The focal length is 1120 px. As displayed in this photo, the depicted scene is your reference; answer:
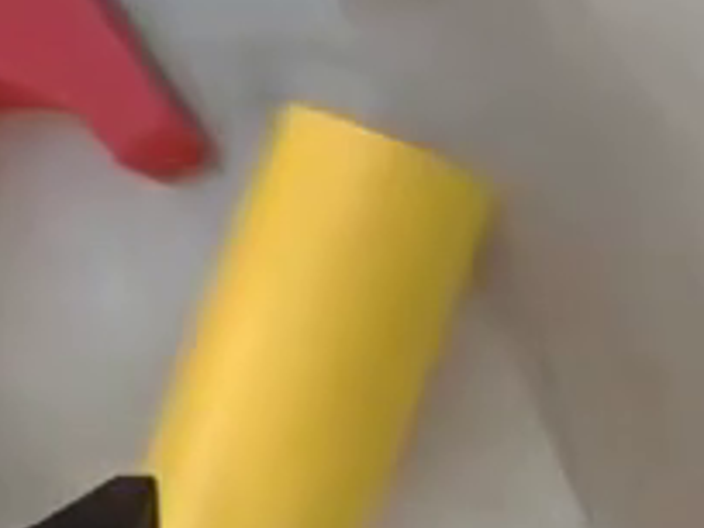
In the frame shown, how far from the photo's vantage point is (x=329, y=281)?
0.13 metres

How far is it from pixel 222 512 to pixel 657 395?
0.07m

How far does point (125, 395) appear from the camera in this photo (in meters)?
0.16

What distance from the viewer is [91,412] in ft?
0.52

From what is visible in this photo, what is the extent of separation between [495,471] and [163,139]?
0.07 meters

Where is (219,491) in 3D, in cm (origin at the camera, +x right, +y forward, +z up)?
(-1.6, 13.2, -2.7)

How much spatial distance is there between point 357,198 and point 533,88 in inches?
1.60

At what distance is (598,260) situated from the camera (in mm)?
159

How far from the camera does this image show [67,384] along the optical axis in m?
0.16

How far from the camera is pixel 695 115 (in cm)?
15.9

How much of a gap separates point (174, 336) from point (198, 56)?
1.57 inches

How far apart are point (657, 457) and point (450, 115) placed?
5.7 cm

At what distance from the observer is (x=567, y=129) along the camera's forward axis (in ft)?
0.52

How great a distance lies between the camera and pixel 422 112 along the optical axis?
16.0cm

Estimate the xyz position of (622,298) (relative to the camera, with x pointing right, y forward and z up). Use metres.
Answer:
(0.038, 0.159, -0.005)

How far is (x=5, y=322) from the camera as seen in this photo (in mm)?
160

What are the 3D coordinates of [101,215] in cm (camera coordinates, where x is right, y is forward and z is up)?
(-3.6, 16.0, 0.7)

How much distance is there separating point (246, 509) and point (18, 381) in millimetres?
47
